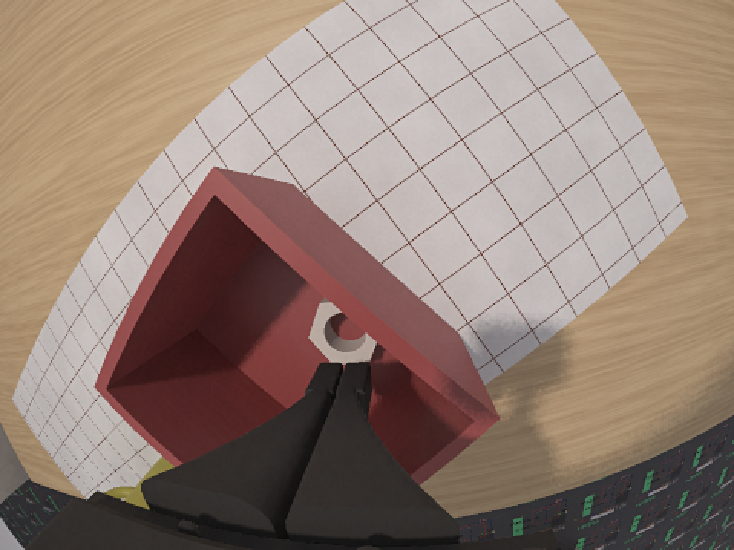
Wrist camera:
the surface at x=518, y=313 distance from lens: 18 centimetres
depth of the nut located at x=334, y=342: 18 centimetres
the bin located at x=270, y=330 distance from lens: 19 centimetres
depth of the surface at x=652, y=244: 17 centimetres
